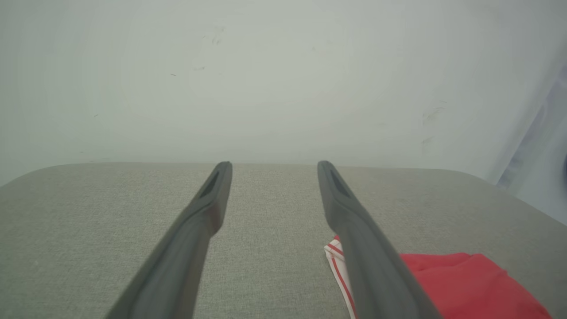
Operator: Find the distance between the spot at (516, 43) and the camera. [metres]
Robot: About 0.699 metres
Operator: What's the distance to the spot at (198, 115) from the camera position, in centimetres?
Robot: About 60.4 centimetres
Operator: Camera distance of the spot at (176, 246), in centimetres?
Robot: About 6.3 centimetres
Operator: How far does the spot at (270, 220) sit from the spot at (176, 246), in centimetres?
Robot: About 26.2 centimetres
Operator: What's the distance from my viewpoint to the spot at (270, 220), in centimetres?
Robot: About 31.5 centimetres
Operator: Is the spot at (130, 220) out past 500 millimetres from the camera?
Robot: Nope
